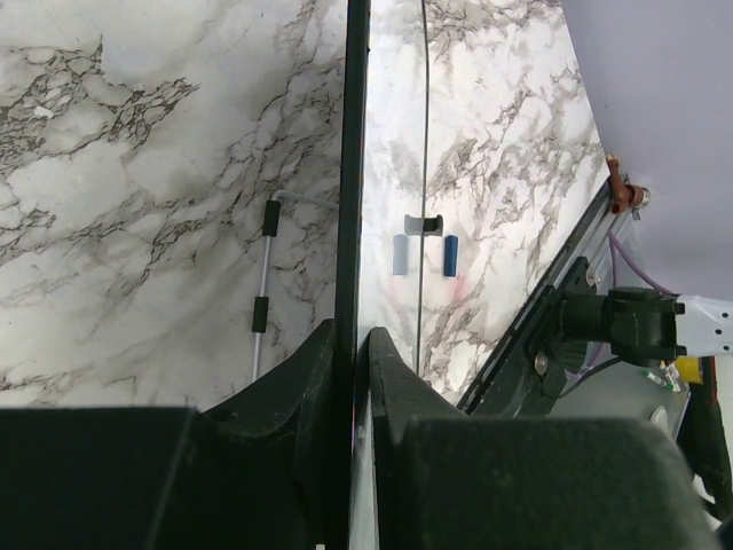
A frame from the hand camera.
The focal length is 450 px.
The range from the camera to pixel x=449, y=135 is 18.4 inches.
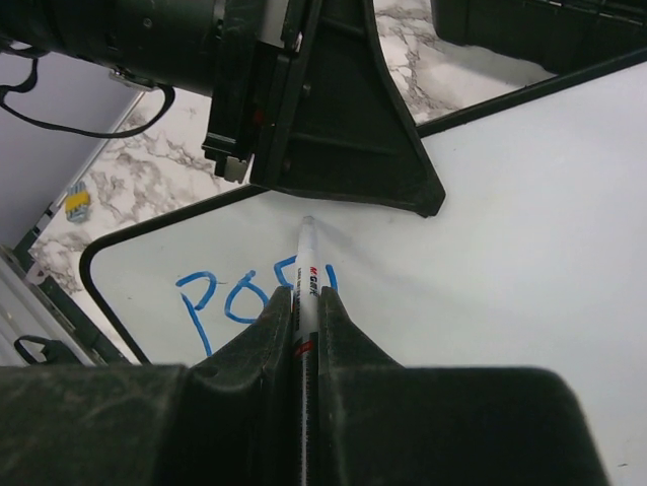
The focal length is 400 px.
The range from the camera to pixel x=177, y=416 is 1.3 inches.
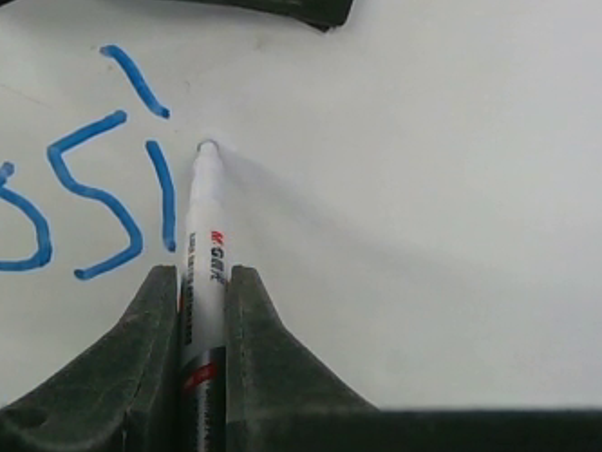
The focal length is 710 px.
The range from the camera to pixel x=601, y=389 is 9.5 inches.
